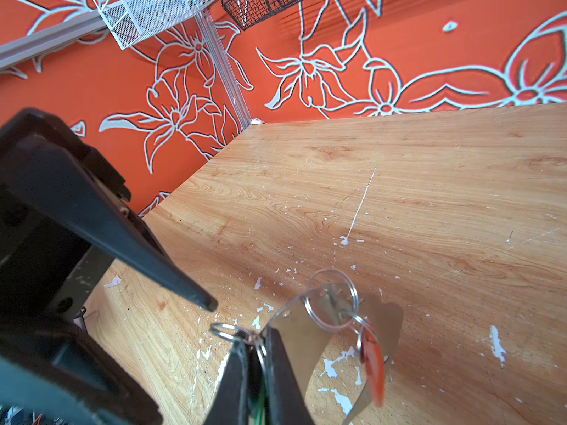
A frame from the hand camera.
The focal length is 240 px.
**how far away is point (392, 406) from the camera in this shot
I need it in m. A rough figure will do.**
Roughly 0.22 m

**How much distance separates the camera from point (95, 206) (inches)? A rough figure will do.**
Roughly 3 in

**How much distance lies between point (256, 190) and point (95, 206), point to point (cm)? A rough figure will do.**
Roughly 48 cm

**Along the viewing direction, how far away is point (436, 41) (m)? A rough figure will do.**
Roughly 0.48 m

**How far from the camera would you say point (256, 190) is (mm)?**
Roughly 551 mm

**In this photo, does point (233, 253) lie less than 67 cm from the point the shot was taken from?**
Yes

